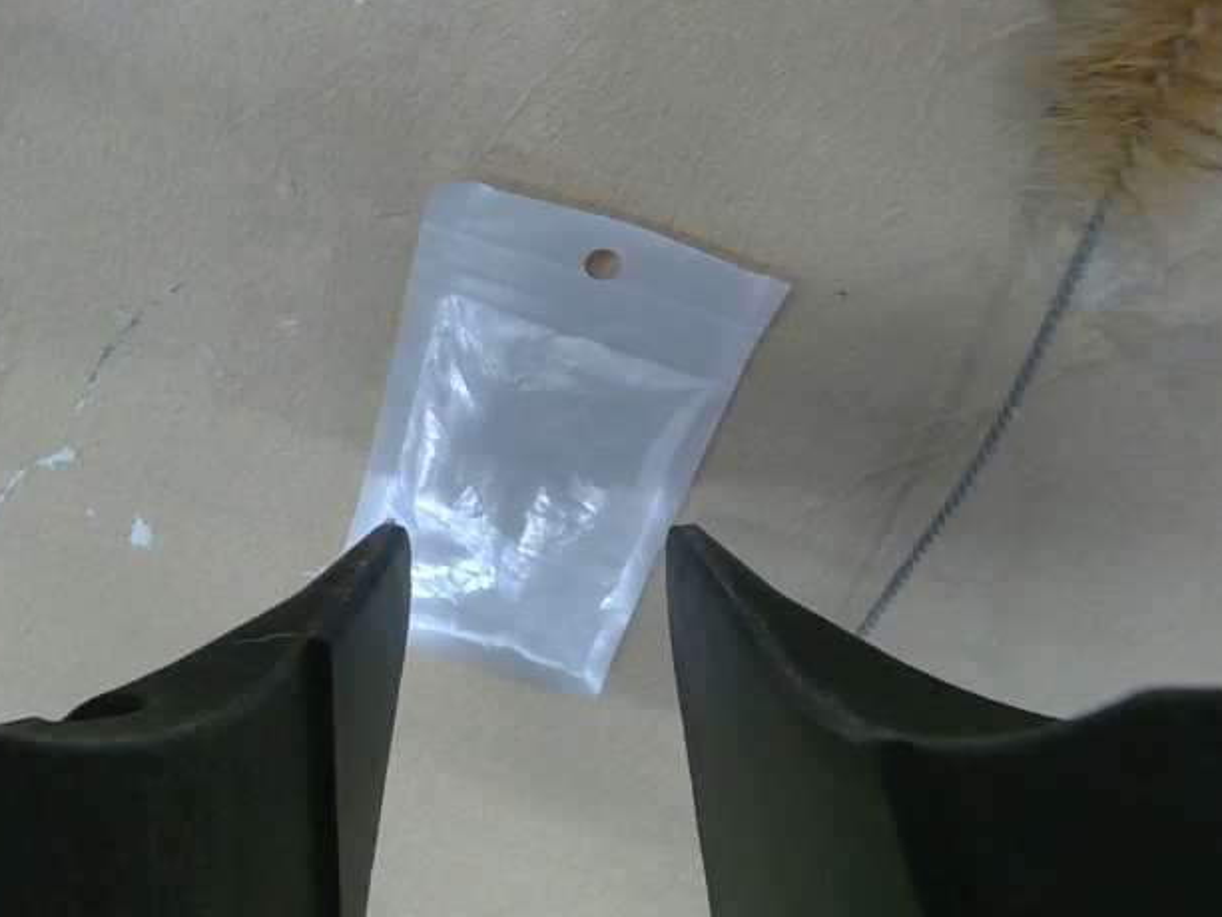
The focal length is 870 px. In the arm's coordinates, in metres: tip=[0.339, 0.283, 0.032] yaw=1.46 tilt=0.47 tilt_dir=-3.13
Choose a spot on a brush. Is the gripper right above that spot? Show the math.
Brush: at (1185, 24)
Spot straight below the gripper: (544, 490)
Error right in the picture ≈ 0.093 m
Error up in the picture ≈ 0.081 m
Picture right, in the arm's axes = (cos(yaw), sin(yaw)) = (cos(1.46), sin(1.46)) = (0.111, 0.994)
Picture up, in the arm's axes = (-sin(yaw), cos(yaw)) = (-0.994, 0.111)
Move = error right · picture right + error up · picture up = 0.093 · (0.111, 0.994) + 0.081 · (-0.994, 0.111) = (-0.070, 0.101) m
New position = tip + move = (0.339, 0.283) + (-0.070, 0.101) = (0.269, 0.384) m
Length of the move = √((-0.070)² + 0.101²) = 0.123 m
Lined up (within 0.02 m)? 0.123 ≥ 0.02, so no
